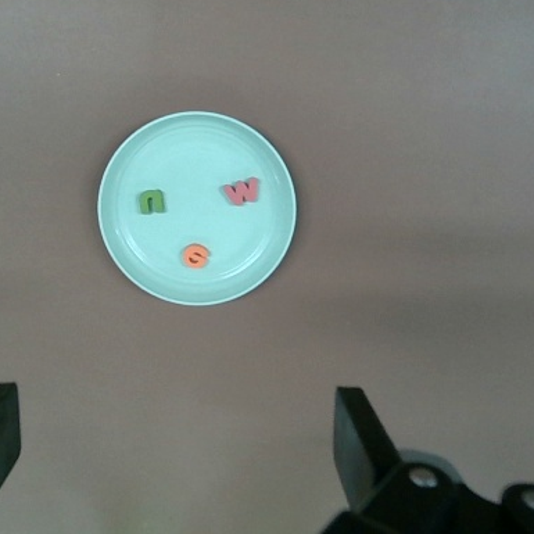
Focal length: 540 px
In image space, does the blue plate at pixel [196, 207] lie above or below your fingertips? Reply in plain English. The blue plate at pixel [196, 207] appears above the fingertips in the image.
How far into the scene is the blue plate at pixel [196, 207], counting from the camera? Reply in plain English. The distance between the lens and the blue plate is 55.7 cm.
